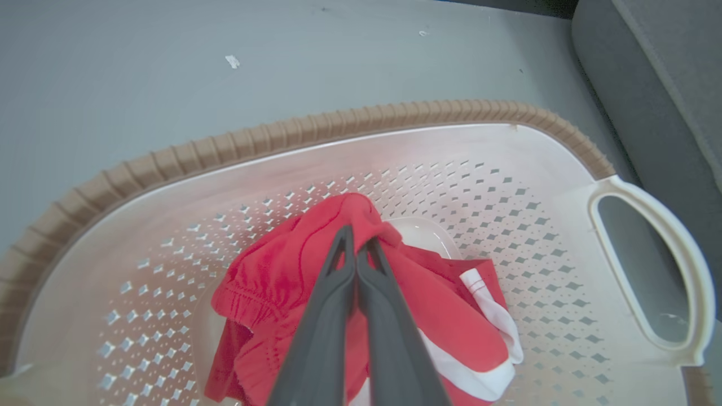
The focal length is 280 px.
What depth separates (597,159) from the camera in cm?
14.4

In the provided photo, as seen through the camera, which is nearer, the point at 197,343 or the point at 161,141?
the point at 197,343

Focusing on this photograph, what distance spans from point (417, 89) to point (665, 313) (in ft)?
1.508

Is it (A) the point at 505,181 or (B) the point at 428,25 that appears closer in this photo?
(A) the point at 505,181

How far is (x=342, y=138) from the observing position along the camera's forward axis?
124 millimetres

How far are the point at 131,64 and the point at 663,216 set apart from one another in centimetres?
38.4

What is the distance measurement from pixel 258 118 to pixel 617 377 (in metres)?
0.315

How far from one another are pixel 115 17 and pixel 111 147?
13.4 centimetres

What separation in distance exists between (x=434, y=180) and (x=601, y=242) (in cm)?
10.0

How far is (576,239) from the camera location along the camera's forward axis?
6.33 inches

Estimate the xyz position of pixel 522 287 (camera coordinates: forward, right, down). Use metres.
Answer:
(0.198, 0.116, 0.065)

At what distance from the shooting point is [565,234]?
0.544 ft

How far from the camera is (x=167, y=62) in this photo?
0.802 feet

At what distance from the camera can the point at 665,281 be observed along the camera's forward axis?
376 mm

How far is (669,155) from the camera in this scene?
31.2 cm

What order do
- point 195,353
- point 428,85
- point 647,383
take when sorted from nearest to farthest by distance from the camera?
point 647,383 → point 195,353 → point 428,85

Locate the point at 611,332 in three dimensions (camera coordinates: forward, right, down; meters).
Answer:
(0.152, 0.144, 0.078)

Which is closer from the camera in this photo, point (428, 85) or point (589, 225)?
point (589, 225)

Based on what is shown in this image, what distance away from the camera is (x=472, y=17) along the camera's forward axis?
0.408 m

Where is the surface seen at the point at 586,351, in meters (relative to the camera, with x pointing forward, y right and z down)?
(0.163, 0.138, 0.094)

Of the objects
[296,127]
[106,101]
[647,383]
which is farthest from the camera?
[106,101]

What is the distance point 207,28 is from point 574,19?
1.586ft

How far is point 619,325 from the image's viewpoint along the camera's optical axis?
0.148 meters
